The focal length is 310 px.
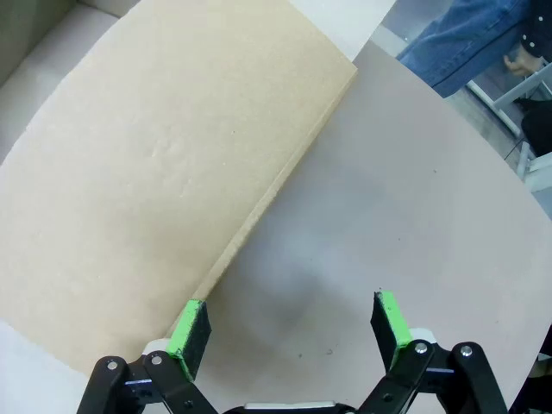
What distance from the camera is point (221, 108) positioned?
0.467 ft

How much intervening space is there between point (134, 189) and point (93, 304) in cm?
5.8

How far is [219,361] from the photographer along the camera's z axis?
0.778ft

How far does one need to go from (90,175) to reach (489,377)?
171 mm

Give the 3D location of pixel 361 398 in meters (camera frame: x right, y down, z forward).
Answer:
(0.079, 0.170, 0.246)

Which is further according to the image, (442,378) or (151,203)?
(151,203)

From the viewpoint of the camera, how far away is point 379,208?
0.904ft

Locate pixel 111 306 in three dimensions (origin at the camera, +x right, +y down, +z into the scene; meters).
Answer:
(-0.077, 0.043, 0.127)

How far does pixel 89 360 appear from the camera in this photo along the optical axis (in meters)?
0.122

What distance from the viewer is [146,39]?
0.125m

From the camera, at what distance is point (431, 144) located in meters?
0.295

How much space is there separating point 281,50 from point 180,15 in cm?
5.7

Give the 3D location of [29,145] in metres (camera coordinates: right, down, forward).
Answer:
(-0.112, -0.032, 0.108)

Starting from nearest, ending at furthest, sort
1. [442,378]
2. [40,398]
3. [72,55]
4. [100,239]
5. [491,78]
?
[442,378] → [100,239] → [40,398] → [72,55] → [491,78]

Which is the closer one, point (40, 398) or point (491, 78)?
point (40, 398)

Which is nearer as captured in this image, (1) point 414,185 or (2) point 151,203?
(2) point 151,203

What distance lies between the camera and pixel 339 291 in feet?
0.850

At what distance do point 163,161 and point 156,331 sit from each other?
8.1 cm

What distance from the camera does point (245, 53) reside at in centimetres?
14.4

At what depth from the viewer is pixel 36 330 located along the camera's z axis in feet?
0.364

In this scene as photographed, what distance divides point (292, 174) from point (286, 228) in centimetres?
4.7

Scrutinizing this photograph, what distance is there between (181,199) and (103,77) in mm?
70

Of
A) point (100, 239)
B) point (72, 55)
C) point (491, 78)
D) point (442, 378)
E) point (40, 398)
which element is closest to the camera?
point (442, 378)
